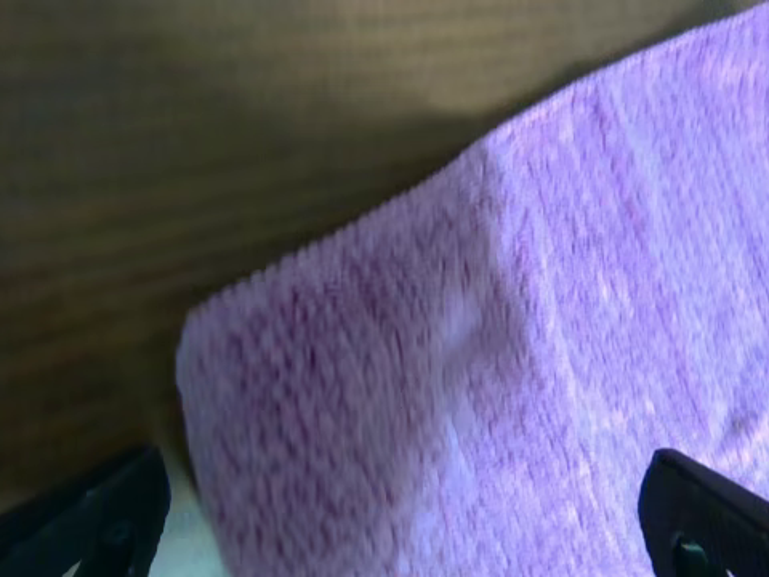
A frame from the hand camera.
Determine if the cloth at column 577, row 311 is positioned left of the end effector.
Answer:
no
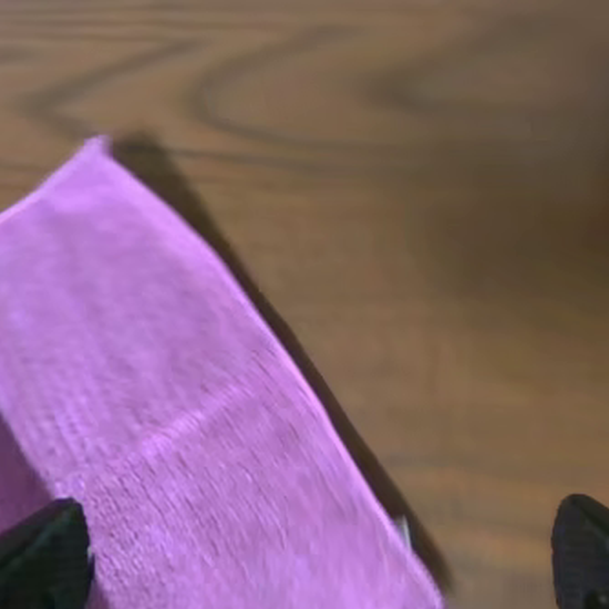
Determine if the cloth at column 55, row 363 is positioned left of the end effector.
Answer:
yes
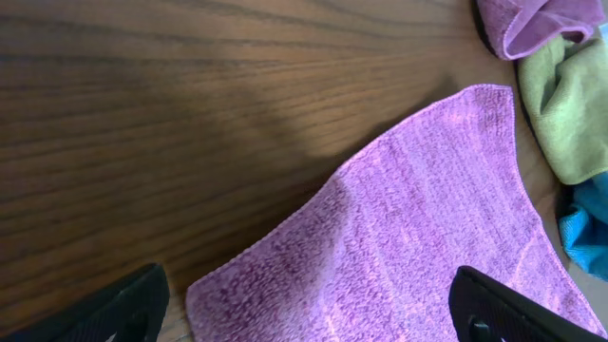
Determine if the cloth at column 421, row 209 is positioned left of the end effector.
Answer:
no
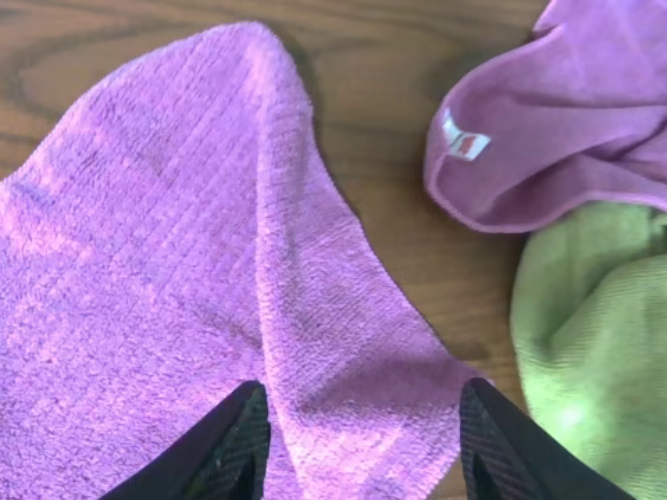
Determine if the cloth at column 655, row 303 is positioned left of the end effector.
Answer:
no
